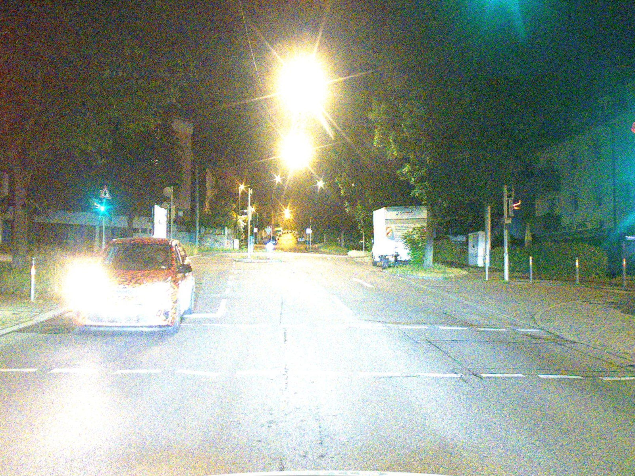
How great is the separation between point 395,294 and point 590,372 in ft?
34.5

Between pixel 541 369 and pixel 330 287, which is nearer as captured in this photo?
pixel 541 369

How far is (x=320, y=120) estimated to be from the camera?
149 ft

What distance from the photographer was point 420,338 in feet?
33.1

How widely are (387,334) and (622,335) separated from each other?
379 cm

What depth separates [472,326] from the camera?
11577 mm

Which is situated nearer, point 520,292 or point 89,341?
point 89,341

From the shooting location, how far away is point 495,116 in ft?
97.9

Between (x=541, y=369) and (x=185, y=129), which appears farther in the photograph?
(x=185, y=129)

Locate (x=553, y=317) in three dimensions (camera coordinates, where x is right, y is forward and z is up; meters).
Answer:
(4.71, 12.93, -1.51)

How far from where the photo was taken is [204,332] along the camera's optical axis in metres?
10.3

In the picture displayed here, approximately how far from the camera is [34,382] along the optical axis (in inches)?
264

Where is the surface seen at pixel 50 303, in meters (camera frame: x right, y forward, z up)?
(-5.58, 13.28, -1.31)

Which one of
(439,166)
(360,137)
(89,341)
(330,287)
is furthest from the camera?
(360,137)

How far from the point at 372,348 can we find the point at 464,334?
2300mm

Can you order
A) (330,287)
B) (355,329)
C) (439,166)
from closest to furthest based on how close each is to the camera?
(355,329) < (330,287) < (439,166)

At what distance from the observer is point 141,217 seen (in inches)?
2126

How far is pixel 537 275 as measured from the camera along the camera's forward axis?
26.4m

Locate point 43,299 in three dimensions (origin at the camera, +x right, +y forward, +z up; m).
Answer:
(-6.04, 13.97, -1.29)

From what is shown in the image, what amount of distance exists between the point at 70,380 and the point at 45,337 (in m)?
3.54

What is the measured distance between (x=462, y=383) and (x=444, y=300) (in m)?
10.0

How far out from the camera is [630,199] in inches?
1411

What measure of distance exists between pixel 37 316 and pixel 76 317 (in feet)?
2.42
